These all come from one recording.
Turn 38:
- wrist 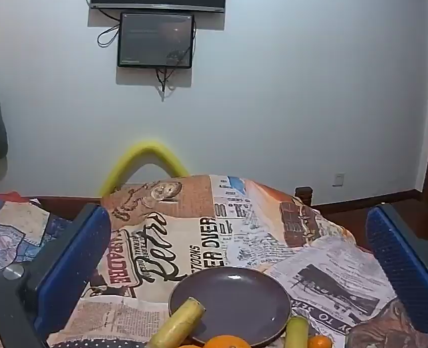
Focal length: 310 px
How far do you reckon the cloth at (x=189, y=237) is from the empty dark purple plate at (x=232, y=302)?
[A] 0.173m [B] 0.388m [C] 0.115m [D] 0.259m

[D] 0.259m

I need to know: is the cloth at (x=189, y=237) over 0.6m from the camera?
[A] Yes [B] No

[A] Yes

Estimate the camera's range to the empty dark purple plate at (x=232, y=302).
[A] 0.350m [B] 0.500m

[B] 0.500m

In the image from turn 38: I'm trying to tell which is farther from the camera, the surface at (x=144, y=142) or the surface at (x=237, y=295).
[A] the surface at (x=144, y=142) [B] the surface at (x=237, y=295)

[A] the surface at (x=144, y=142)

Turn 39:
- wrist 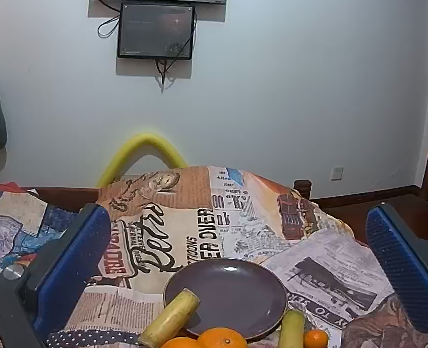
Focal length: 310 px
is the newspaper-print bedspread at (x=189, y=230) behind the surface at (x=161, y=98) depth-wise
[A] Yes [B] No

[B] No

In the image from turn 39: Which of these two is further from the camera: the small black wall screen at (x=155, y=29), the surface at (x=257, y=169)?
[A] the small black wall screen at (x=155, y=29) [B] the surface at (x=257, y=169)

[B] the surface at (x=257, y=169)

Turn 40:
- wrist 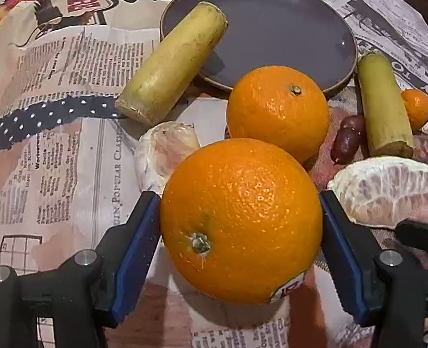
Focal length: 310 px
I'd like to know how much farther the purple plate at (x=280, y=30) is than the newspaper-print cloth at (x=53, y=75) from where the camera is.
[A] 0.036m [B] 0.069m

[B] 0.069m

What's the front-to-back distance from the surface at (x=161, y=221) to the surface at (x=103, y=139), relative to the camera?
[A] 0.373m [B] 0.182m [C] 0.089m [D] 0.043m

[C] 0.089m

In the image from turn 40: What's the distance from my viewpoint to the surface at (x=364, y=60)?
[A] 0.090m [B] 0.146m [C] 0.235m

[C] 0.235m

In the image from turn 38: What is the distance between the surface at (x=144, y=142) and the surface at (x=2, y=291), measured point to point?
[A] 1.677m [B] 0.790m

[A] 1.677m

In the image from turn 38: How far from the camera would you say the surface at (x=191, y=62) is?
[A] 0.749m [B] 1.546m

[B] 1.546m

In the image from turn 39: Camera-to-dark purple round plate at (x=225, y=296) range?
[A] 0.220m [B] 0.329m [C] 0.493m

[C] 0.493m

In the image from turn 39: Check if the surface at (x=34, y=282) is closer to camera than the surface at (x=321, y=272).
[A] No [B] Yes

[B] Yes

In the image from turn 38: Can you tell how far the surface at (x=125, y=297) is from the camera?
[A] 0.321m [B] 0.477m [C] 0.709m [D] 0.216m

[B] 0.477m

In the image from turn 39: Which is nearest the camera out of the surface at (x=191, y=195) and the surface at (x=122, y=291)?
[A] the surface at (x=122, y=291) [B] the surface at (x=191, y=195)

[A] the surface at (x=122, y=291)

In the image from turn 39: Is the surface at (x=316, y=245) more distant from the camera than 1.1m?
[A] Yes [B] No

[B] No

